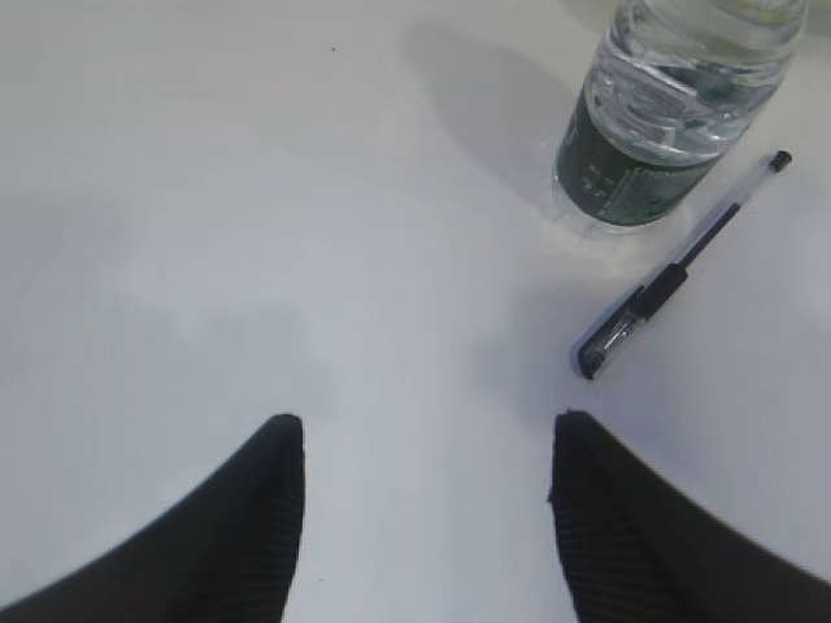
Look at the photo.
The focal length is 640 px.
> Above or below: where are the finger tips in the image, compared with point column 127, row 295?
Below
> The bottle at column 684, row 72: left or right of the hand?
Right
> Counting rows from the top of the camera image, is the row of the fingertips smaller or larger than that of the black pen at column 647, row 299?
Larger
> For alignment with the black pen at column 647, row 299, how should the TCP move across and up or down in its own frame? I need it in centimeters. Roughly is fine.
Right by 10 centimeters, then down by 4 centimeters
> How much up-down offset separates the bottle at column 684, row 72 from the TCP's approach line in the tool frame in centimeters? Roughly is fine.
Up by 6 centimeters
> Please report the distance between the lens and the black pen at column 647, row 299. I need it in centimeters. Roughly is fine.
Roughly 29 centimeters
